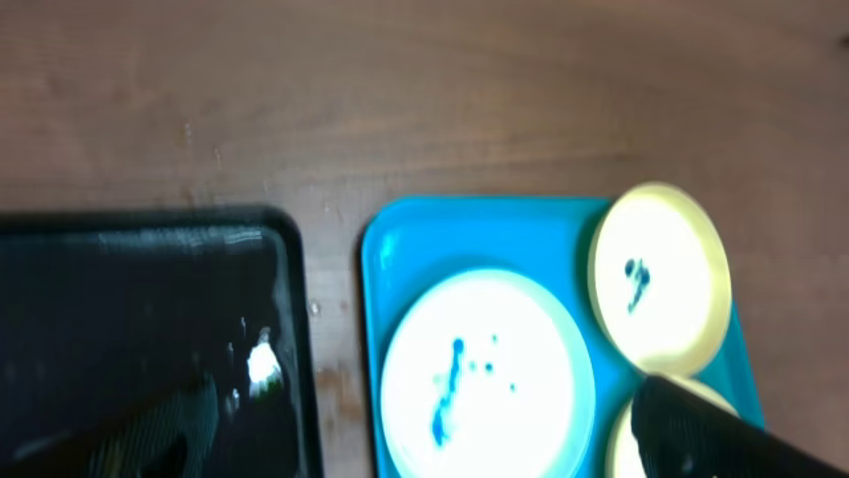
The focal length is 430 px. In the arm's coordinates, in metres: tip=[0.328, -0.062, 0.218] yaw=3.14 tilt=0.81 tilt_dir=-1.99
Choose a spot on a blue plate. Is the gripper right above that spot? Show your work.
Blue plate: pixel (484, 372)
Where the gripper would land: (296, 368)
Error right in the picture ≈ 0.147 m
Error up in the picture ≈ -0.003 m
Picture right, in the arm's axes = (cos(yaw), sin(yaw)) = (cos(3.14), sin(3.14)) = (-1.000, 0.002)
Picture up, in the arm's axes = (-sin(yaw), cos(yaw)) = (-0.002, -1.000)
Move = error right × picture right + error up × picture up = 0.147 × (-1.000, 0.002) + (-0.003) × (-0.002, -1.000) = (-0.147, 0.003) m
Target = tip + move = (0.328, -0.062) + (-0.147, 0.003) = (0.181, -0.059) m
Length of the move = √((-0.147)² + 0.003²) = 0.147 m
Lined up (within 0.02 m)? 0.147 ≥ 0.02, so no
